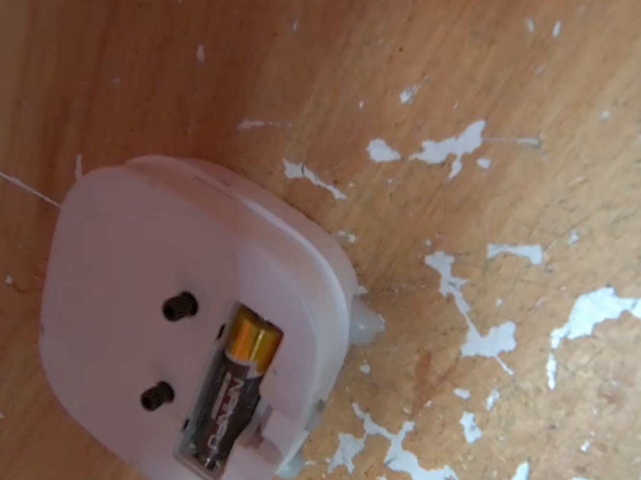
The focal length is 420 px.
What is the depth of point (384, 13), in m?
0.11
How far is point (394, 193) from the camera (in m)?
0.12
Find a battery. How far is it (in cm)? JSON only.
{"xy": [223, 413], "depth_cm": 11.7}
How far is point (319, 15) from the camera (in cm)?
11.5
